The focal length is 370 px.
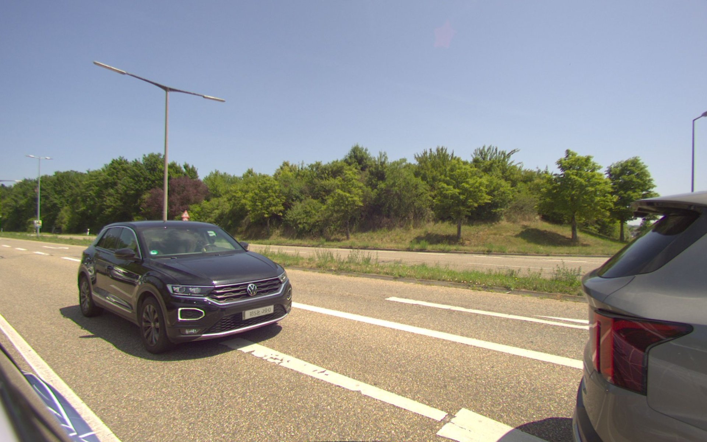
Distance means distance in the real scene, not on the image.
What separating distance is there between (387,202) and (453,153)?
8.08 metres

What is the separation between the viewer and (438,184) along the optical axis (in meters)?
32.9

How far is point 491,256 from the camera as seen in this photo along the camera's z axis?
707 inches

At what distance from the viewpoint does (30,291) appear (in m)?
8.29

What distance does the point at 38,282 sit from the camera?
9.49 m

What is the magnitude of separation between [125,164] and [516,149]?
208 feet

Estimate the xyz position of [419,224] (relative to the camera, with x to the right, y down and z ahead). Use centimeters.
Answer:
(623, 37, 3221)

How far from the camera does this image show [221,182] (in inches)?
2062

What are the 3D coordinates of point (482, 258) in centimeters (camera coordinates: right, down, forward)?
(591, 165, 1608)

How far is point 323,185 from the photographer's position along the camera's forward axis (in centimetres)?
3780

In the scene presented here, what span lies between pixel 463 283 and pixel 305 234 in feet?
90.7

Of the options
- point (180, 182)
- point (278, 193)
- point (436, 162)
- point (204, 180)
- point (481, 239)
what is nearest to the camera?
point (481, 239)

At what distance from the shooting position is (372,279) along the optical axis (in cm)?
976

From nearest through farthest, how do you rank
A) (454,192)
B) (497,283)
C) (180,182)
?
(497,283) → (454,192) → (180,182)

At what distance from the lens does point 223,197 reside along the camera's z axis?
50.9 meters

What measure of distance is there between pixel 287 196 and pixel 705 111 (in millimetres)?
31380

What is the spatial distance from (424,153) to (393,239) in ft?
35.1

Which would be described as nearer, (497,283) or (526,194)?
(497,283)

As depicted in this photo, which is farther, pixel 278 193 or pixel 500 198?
pixel 278 193

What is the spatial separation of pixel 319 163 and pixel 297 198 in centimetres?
438

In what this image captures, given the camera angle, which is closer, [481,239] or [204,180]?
[481,239]

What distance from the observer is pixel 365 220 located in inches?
1334

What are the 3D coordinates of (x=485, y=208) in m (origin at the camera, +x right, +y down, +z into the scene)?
(12.02, -0.97, 32.25)
